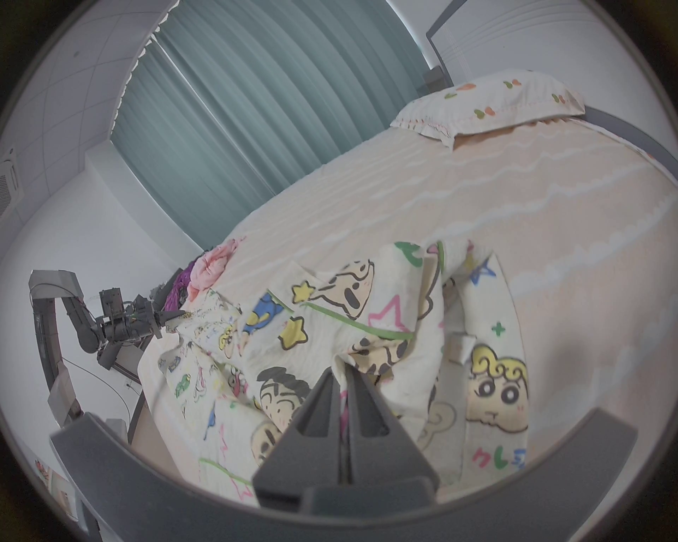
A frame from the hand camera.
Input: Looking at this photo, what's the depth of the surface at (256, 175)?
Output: 150.7 cm
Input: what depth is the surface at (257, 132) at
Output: 123.5 cm
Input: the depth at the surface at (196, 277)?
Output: 57.7 cm
